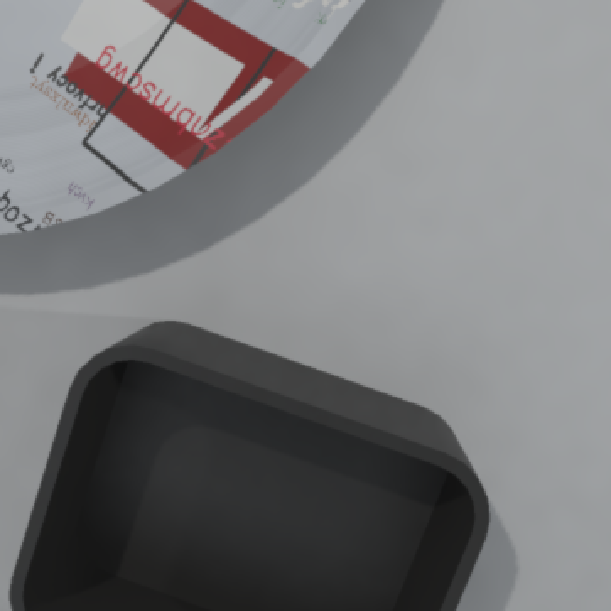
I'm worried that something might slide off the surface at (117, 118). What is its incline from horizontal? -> 32 deg.
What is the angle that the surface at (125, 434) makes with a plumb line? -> 90 deg.
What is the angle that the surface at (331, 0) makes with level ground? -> 46 deg.
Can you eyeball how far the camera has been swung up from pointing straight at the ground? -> 6 deg.
